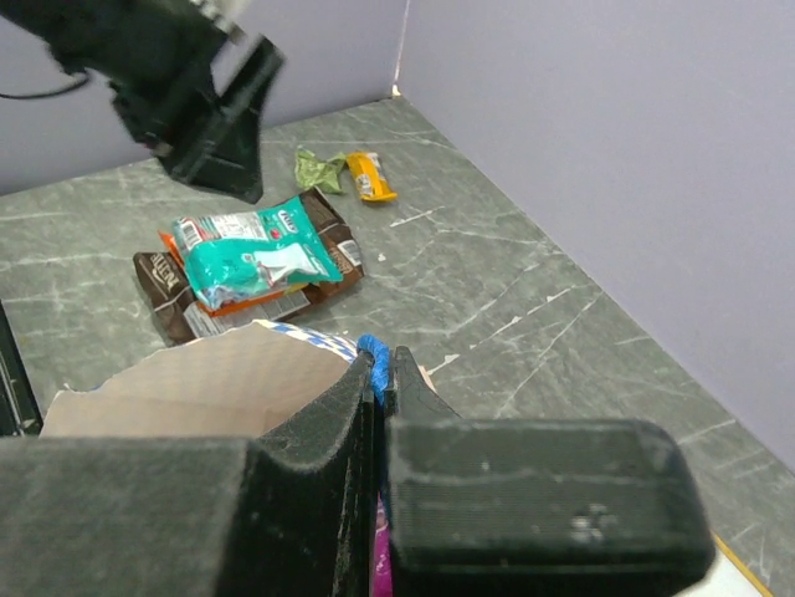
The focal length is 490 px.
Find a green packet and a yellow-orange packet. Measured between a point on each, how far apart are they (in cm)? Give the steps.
Green packet: pixel (250, 255), depth: about 55.3 cm
Yellow-orange packet: pixel (363, 162), depth: about 76.9 cm
Gap in the image plane: about 19.7 cm
Depth gap = 76.9 - 55.3 = 21.6 cm
Straight-line distance = sqrt(gap in the image plane^2 + depth gap^2) = sqrt(19.7^2 + 21.6^2) = 29.2 cm
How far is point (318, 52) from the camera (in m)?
0.813
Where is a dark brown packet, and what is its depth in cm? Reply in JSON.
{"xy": [162, 276], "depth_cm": 57.4}
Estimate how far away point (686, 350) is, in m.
0.677
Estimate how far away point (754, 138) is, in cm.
51.4
